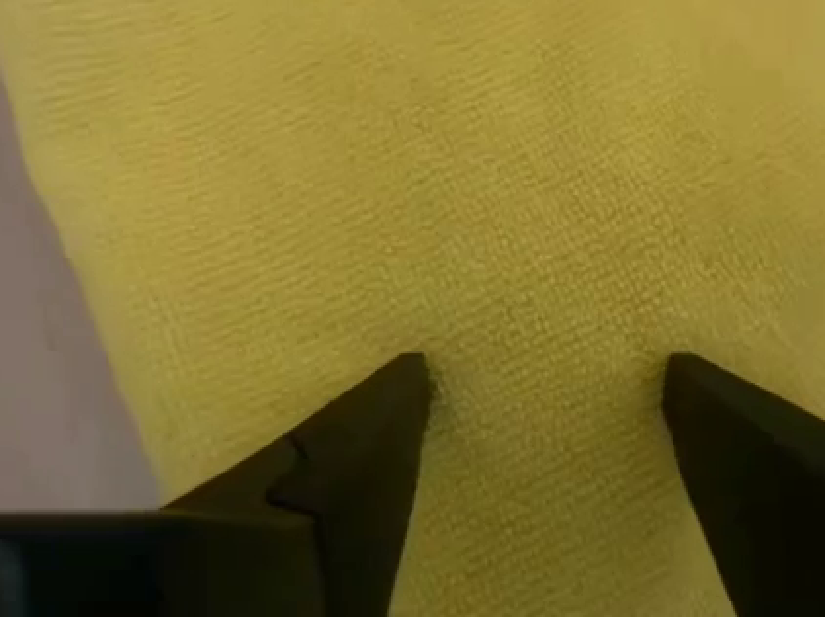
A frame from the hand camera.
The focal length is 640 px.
Input: Q: fingertip offset to the yellow cloth located at (546,147) in gripper frame?
Output: Move the gripper 0.1 cm left, 3.5 cm up and 2.5 cm forward.
